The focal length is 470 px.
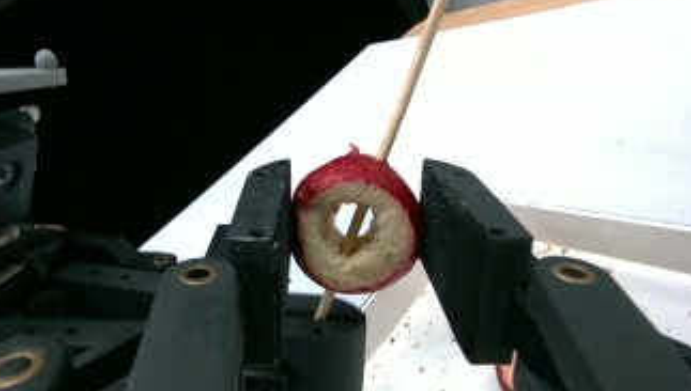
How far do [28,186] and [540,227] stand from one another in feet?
0.656

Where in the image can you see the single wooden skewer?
(424,33)

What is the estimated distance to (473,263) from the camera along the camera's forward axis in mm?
77

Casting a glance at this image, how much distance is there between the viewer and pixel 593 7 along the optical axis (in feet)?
1.210

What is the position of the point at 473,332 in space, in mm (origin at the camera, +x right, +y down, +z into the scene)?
(21, 22, 78)

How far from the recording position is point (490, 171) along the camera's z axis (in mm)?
279

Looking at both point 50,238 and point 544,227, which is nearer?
point 50,238

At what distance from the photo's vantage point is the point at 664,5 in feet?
1.048

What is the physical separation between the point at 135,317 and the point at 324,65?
1.432m

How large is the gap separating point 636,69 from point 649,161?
0.088 metres

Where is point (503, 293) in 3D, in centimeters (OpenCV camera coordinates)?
(2.5, 1.5, 7.5)

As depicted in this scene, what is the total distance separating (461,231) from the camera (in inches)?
3.20

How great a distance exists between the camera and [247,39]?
1.315m

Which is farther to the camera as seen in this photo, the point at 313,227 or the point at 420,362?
the point at 420,362

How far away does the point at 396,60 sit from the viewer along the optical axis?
0.511 metres

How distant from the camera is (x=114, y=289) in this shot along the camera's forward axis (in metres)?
0.127

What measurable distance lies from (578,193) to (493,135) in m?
0.086

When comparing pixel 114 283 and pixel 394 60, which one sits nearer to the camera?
pixel 114 283
